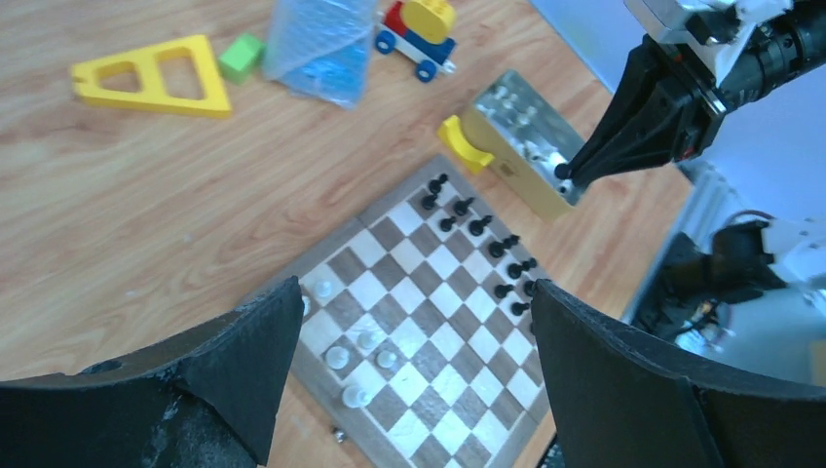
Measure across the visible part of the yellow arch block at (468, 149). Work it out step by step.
Actual size ≈ 7.6 cm
Edge pixels: (443, 122), (484, 166)
Size in the image = √((484 − 443)² + (166 − 122)²) = 60 px
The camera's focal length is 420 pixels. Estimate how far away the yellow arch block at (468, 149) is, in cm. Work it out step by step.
Depth = focal length × actual size / size in the image = 420 × 7.6 / 60 = 53.2 cm
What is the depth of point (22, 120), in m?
0.367
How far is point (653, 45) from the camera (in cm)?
27.9
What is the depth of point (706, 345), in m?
0.608
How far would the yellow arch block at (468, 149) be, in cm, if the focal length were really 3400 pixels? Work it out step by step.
Depth = focal length × actual size / size in the image = 3400 × 7.6 / 60 = 430.7 cm
